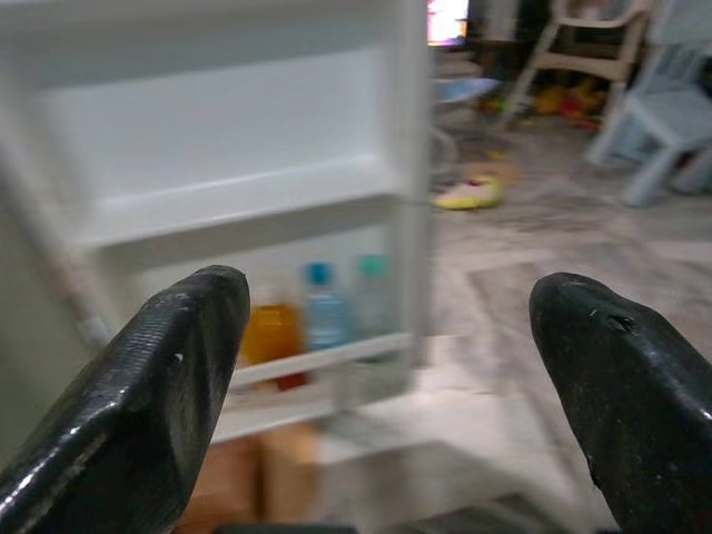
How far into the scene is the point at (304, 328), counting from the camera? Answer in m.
0.561 metres
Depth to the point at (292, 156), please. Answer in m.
0.476 metres
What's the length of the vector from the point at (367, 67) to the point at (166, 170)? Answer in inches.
8.9 inches
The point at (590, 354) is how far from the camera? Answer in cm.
7.7 centimetres
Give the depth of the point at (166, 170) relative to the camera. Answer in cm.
45.0 centimetres
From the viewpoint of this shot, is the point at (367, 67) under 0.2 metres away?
no
